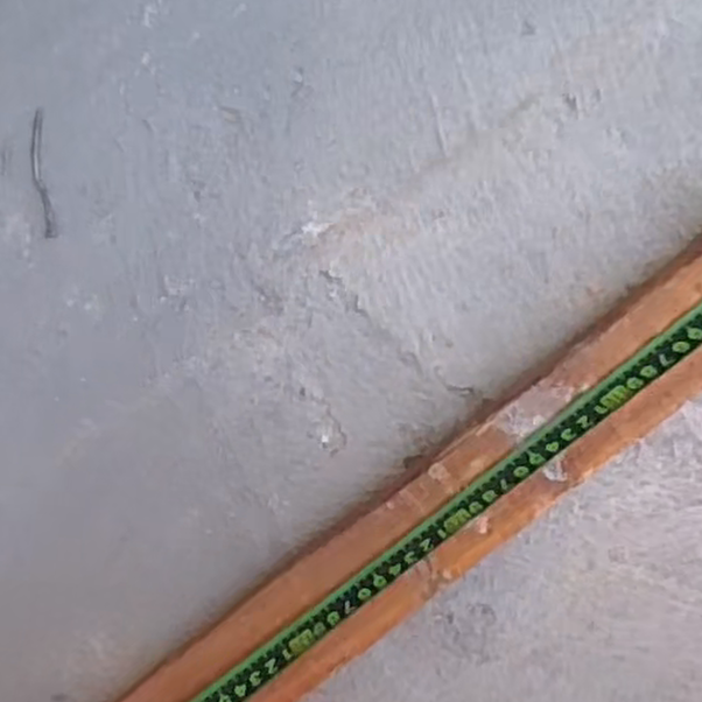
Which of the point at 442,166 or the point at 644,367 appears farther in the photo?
the point at 442,166

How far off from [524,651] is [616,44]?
339 mm

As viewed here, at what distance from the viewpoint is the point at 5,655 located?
0.48 m

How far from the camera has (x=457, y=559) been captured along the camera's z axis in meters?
0.46

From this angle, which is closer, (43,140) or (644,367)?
(644,367)

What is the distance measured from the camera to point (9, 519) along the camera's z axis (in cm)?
49.0

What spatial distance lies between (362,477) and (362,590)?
0.07 metres

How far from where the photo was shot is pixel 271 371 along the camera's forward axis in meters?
0.50

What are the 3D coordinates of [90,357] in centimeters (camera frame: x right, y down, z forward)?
(-15.4, 0.4, 50.2)

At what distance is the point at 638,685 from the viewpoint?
19.22 inches

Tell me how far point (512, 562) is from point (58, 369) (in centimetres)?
28.4

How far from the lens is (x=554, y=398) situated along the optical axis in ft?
1.51

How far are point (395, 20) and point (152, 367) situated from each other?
24.1 cm

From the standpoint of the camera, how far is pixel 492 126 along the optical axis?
0.51 meters

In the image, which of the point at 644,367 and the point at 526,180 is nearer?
the point at 644,367

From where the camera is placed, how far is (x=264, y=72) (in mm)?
513

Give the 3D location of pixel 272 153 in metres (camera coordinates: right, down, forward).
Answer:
(-0.047, -0.113, 0.511)

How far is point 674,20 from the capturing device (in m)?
0.52

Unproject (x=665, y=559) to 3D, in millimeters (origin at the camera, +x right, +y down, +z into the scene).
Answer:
(170, 115, 495)

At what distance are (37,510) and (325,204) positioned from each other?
0.24 meters

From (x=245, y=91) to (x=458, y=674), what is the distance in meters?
0.35
